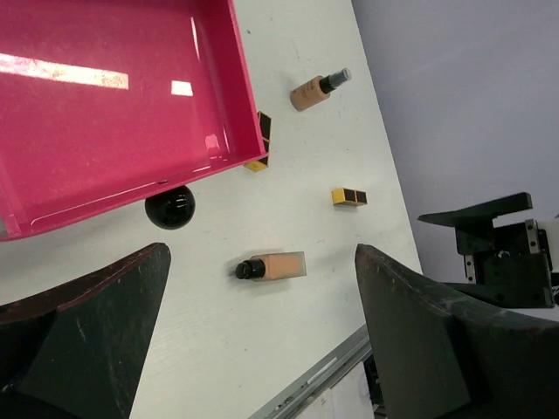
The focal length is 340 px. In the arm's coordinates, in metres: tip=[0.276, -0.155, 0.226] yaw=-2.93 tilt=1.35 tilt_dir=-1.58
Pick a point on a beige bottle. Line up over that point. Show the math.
Beige bottle: pixel (272, 266)
Going straight down, the gripper lands at: (93, 294)
Error right in the image ~ 0.180 m
Error up in the image ~ 0.048 m
Image right, in the arm's axes = (cos(yaw), sin(yaw)) = (cos(-2.93), sin(-2.93)) = (-0.978, -0.210)
Image up, in the arm's axes = (-sin(yaw), cos(yaw)) = (0.210, -0.978)
Move = error right * image right + error up * image up = 0.180 * (-0.978, -0.210) + 0.048 * (0.210, -0.978) = (-0.166, -0.085) m
New position = tip + move = (0.276, -0.155) + (-0.166, -0.085) = (0.110, -0.240) m
Distance to move = sqrt((-0.166)**2 + (-0.085)**2) = 0.186 m
Lined up already (within 0.02 m)? 0.186 >= 0.02, so no
